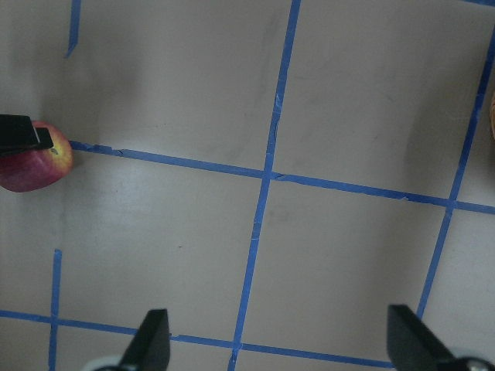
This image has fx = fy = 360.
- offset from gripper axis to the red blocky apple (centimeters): left 23.9 and up 5.0
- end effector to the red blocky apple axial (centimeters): 21.6
